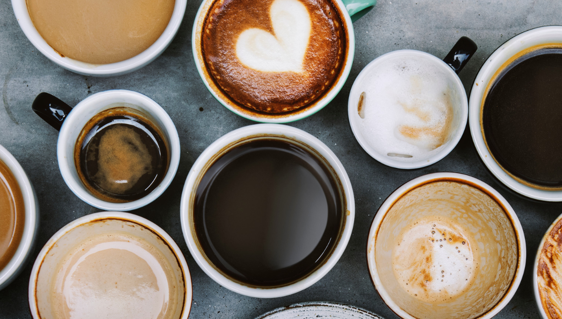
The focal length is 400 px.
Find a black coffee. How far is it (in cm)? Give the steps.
Location: (267, 213)
Edge pixels: (194, 224), (341, 201)
Size in pixels = √((341 - 194)² + (224 - 201)²) = 149 px
Real size ≈ 8.7 cm
Distance from the camera = focal length × real size / size in pixels = 400 × 8.7 / 149 = 23.4 cm
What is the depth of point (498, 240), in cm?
23.0
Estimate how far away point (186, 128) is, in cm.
25.0
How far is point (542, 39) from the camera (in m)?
0.232
